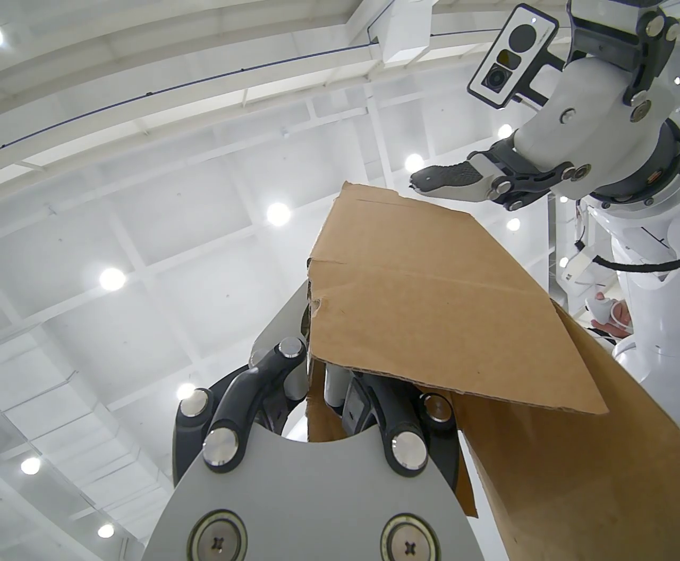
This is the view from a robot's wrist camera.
For this photo, is pixel (x=75, y=345) or pixel (x=554, y=107) closer to the camera? Answer: Pixel (x=554, y=107).
For this photo, is pixel (x=524, y=236) or pixel (x=353, y=128) closer to the camera? Answer: Pixel (x=353, y=128).
For this photo, is pixel (x=569, y=184) or pixel (x=367, y=98) closer to the camera? Answer: Pixel (x=569, y=184).
What's the depth to pixel (x=221, y=50)? Answer: ~2.49 m.
I need the actual distance from pixel (x=569, y=184) to pixel (x=353, y=128), not the on-screen one. Answer: ~3.35 m.
